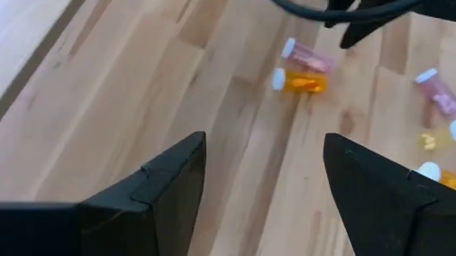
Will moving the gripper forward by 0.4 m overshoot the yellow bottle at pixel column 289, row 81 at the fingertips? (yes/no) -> yes
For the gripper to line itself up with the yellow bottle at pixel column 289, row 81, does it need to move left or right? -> right
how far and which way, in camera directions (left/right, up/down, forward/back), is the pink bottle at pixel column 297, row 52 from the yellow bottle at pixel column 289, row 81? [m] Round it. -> 0.02 to the right; 0.04 up; 0.03 forward
